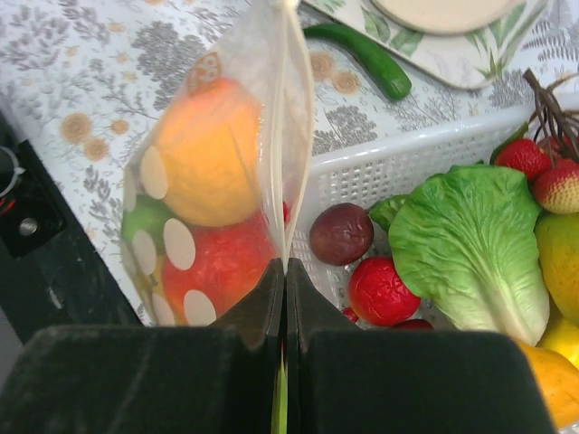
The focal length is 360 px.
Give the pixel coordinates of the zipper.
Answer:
(279,136)

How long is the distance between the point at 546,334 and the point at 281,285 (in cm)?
30.0

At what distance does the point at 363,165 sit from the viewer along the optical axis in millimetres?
303

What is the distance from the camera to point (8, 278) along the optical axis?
400 millimetres

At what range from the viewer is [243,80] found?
0.524 ft

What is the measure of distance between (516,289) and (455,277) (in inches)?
1.88

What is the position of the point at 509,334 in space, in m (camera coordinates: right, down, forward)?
(0.178, 0.092, 0.285)

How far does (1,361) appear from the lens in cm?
38.4

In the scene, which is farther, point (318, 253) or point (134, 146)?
point (134, 146)

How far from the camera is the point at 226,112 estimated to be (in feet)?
0.536

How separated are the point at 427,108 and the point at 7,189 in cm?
49.1

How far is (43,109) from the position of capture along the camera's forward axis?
1.433ft

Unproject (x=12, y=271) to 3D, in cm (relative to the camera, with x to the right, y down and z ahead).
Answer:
(-31.7, 5.8, 40.1)

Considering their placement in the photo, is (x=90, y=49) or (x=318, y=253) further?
(x=90, y=49)

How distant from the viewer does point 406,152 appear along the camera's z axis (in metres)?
0.301

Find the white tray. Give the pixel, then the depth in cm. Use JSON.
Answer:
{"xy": [398, 167], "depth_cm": 32.1}

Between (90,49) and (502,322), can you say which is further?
(90,49)

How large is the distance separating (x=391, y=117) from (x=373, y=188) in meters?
0.118

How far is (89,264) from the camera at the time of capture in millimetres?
399
